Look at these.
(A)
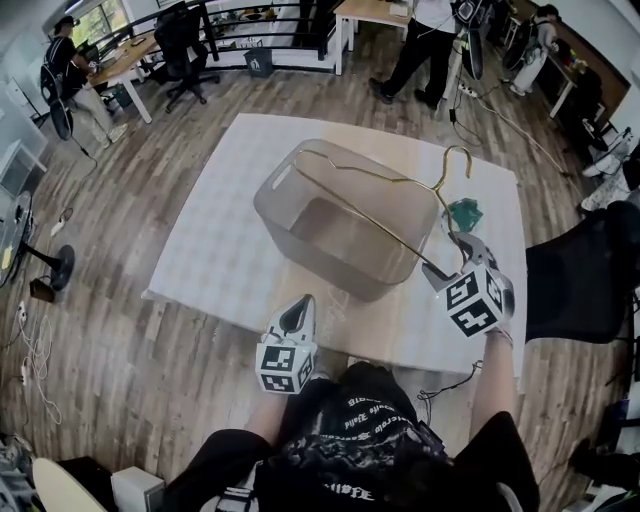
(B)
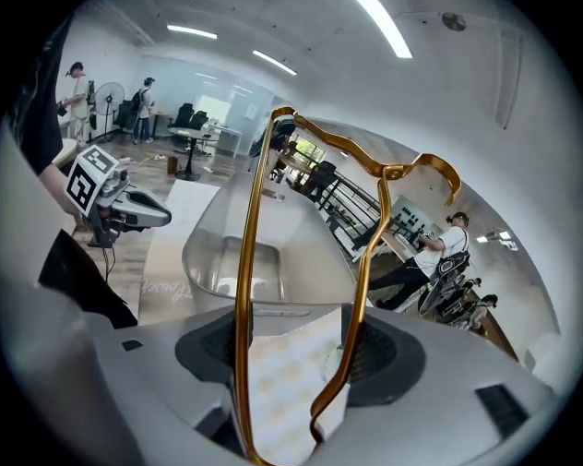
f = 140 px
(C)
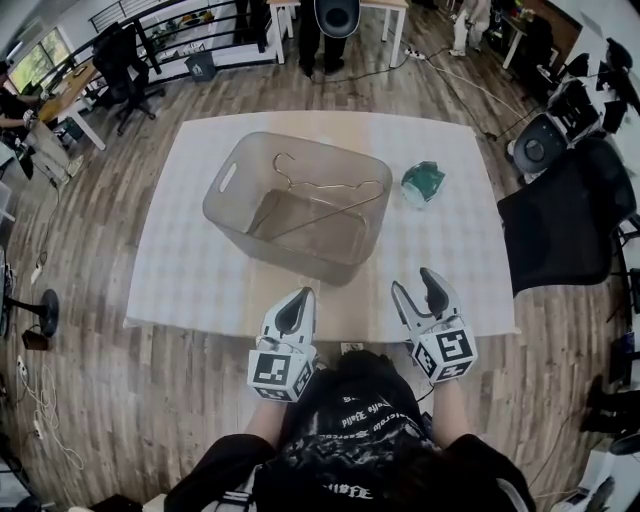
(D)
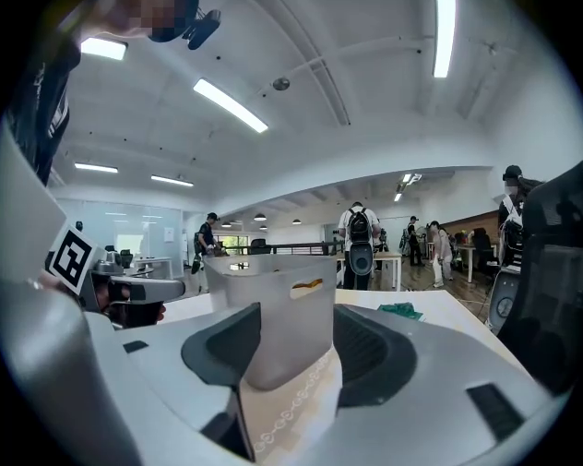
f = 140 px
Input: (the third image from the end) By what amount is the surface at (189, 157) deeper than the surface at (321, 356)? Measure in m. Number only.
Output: 1.69
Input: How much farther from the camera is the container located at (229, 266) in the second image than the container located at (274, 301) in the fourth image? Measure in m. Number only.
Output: 0.19
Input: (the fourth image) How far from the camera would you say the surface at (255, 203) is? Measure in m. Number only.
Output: 4.11
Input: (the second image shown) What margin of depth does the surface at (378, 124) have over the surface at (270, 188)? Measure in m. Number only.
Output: 1.92
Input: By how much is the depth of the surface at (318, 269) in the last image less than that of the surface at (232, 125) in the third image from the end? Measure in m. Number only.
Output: 3.94
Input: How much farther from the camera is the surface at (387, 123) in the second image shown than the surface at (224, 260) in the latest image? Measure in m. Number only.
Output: 1.72
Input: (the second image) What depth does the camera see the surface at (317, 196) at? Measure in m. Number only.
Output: 2.92
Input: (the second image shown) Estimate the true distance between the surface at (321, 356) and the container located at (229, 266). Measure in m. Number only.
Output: 0.37
